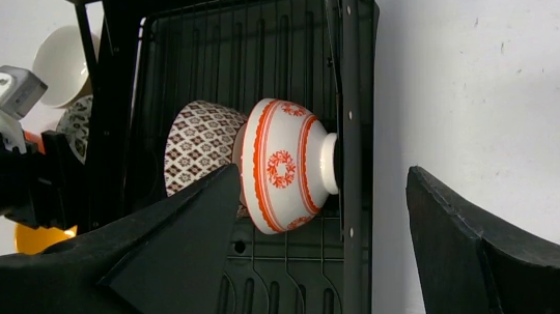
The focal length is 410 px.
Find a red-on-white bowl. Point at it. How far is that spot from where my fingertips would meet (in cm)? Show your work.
Where the fingertips would meet: pixel (319, 174), depth ≈ 14.9 cm
Red-on-white bowl: pixel (288, 177), depth ≈ 29.7 cm
Ahead = object depth - fingertip depth = 29.7 - 14.9 = 14.8 cm
Right of the fingertips ≈ -2.8 cm
Down from the fingertips ≈ 2.0 cm
Straight-line distance = sqrt(ahead^2 + right^2 + down^2) = sqrt(14.8^2 + (-2.8)^2 + 2.0^2) = 15.2 cm
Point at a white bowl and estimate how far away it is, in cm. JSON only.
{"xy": [60, 63], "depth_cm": 56.2}
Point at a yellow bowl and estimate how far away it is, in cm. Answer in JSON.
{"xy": [32, 240], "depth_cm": 50.8}
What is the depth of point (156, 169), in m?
0.47
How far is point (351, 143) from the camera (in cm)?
33.5
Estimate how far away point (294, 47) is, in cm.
43.9
